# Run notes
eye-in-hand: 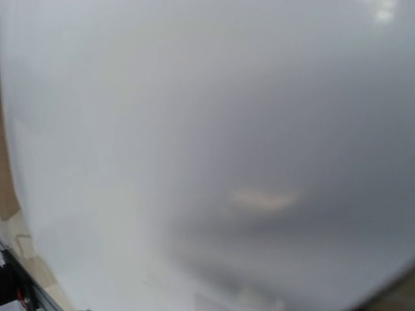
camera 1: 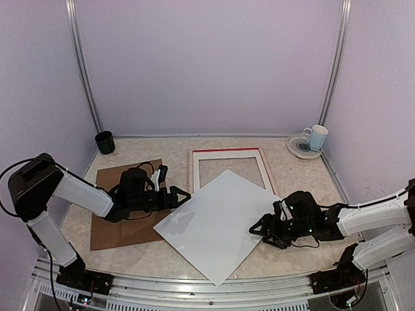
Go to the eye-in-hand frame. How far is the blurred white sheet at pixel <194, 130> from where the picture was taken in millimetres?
123 mm

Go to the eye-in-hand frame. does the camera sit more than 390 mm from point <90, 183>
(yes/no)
no

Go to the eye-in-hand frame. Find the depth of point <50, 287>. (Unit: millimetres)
361 mm

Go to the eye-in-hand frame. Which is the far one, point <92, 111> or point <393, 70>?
point <92, 111>

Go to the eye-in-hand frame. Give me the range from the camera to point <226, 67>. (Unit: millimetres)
106 mm

